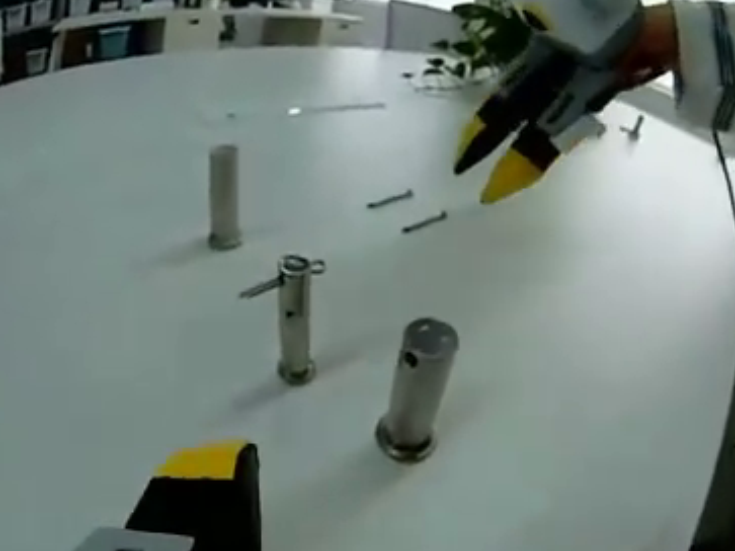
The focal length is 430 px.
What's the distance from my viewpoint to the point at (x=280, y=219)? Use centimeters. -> 31.9 centimeters.
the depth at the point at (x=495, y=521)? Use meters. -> 0.150 meters.
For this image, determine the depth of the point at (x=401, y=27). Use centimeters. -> 155.3 centimeters.
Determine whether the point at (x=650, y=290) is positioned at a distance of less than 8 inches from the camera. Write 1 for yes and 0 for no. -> 0
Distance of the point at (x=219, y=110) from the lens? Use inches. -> 20.6 inches.
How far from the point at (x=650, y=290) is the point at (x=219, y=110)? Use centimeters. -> 54.3 centimeters.
